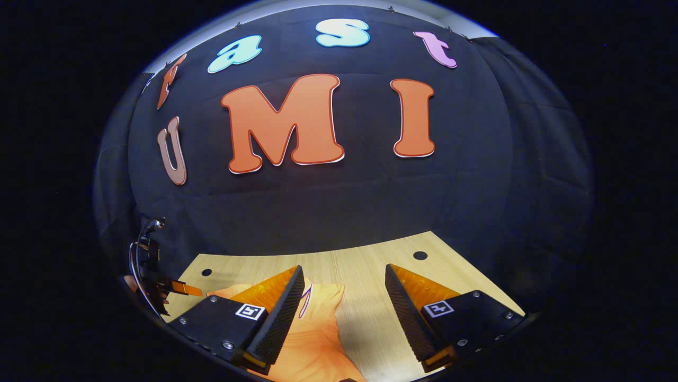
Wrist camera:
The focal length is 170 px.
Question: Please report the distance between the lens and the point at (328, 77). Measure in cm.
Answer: I'd estimate 36.6 centimeters.

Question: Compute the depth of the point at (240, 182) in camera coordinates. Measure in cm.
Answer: The camera is 45.6 centimeters from the point at (240, 182).

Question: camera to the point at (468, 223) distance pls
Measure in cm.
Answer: That's 67.5 centimeters.

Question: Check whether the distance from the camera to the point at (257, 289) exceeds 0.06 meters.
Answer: Yes

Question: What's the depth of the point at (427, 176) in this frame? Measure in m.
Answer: It's about 0.538 meters away.

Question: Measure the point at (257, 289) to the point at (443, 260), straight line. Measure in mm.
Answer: Somewhere around 581 millimeters.

